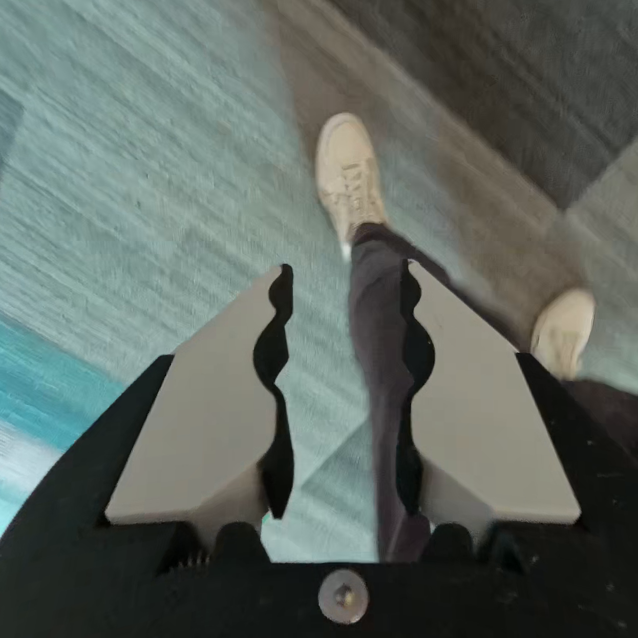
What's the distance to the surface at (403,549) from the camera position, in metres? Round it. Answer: ~0.32 m
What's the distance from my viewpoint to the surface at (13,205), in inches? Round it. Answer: ~35 in
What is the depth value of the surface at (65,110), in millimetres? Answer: ~801 mm
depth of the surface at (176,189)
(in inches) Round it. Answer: ~33 in
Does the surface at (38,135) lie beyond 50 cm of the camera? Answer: Yes
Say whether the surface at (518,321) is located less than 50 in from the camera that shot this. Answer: Yes
